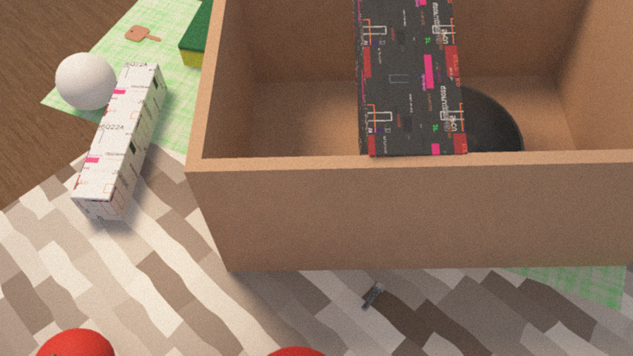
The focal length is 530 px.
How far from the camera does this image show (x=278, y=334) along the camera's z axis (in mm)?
478

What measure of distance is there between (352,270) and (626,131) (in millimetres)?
278

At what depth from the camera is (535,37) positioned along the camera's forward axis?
1.935 ft

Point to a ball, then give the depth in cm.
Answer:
(85, 81), 59.1 cm

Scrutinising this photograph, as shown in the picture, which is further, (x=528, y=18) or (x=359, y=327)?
(x=528, y=18)

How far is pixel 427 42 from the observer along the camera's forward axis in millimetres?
395

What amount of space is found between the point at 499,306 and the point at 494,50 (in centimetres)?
29.3

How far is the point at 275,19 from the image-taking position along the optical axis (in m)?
0.571

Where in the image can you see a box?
[121,143]

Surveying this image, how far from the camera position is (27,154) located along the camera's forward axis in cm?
163.7

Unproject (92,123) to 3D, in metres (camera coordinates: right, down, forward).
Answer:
(-0.719, -0.173, 1.696)

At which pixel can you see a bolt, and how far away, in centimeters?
(373, 294), 48.7 centimeters

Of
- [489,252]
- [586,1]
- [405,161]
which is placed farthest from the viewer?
[586,1]

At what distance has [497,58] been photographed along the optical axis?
617mm

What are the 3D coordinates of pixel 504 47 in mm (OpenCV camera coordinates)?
(214, -148, 603)

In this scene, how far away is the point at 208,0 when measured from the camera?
27.42 inches

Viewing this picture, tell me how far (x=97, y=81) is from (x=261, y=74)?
0.608 feet

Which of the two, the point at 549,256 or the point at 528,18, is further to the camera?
the point at 528,18

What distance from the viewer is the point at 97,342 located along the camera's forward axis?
433 millimetres

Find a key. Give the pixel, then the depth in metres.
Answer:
[140, 34], 0.711 metres

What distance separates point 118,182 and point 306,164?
0.252 m
